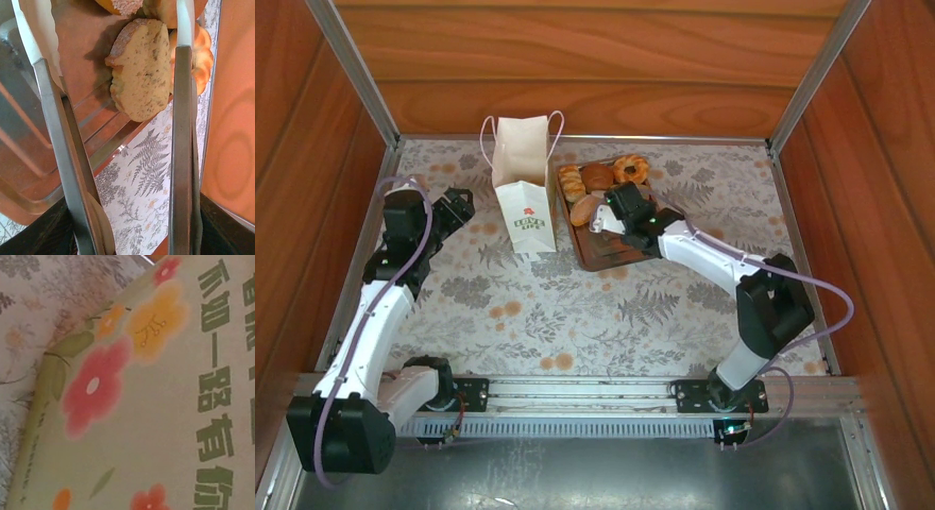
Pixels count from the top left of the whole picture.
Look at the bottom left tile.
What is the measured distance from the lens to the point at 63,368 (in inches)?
13.86

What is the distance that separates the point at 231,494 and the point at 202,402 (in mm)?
47

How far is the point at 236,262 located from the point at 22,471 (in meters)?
0.196

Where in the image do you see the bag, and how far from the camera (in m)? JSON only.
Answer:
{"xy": [215, 438], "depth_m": 0.203}

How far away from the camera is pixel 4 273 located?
404 millimetres

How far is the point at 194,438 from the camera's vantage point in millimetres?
213

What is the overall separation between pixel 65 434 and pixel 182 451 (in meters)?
0.104

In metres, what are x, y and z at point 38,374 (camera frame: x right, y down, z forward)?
(-0.074, -0.007, 0.391)

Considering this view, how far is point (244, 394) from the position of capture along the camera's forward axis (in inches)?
7.89

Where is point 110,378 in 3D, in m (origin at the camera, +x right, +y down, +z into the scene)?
(-0.010, -0.003, 0.287)

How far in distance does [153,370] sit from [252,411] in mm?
74

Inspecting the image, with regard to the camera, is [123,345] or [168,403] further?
[123,345]

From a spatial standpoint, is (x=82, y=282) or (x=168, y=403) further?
(x=82, y=282)

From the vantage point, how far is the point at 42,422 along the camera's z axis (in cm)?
33.6

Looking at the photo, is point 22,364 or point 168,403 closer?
point 168,403

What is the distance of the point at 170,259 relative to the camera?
29.5 centimetres

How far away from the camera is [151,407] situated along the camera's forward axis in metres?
0.245

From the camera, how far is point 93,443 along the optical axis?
27.1cm
